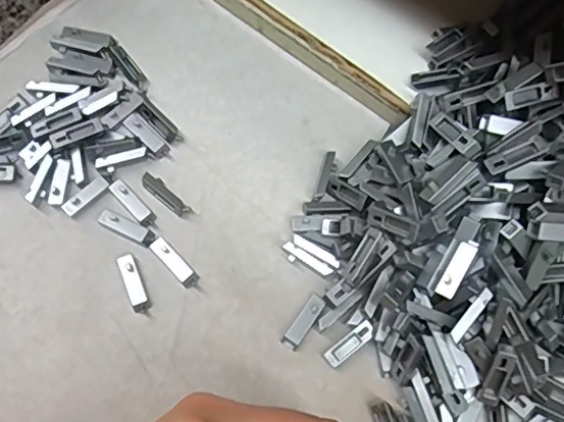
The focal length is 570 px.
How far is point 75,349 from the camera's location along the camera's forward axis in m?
0.240

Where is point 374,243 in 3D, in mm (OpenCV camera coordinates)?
(38, 13, 236)

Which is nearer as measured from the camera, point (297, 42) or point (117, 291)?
point (117, 291)

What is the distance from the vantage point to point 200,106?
279 millimetres

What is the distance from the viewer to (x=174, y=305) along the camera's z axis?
0.248 meters

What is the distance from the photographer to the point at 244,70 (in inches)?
11.20

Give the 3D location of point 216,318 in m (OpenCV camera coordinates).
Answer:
(-0.028, 0.047, 0.246)

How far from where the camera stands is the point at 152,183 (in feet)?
0.855

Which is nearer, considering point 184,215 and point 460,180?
point 460,180

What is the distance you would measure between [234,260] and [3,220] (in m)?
0.106

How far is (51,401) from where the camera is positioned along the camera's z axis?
232 millimetres

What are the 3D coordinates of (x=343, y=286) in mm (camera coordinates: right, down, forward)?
(26, 32, 241)

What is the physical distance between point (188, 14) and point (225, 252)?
0.128 metres

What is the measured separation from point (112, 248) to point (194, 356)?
2.38 inches

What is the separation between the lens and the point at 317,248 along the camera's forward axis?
0.827 feet

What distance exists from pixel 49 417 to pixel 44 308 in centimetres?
4.5

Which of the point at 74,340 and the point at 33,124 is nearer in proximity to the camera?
the point at 74,340

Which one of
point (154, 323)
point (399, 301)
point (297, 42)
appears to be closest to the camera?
point (399, 301)

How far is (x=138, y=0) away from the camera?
29.7 cm

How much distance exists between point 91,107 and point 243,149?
74 mm

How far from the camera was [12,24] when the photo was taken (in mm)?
288

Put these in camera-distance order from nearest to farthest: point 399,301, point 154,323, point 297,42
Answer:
point 399,301, point 154,323, point 297,42

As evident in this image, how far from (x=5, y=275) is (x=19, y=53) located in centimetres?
10.9
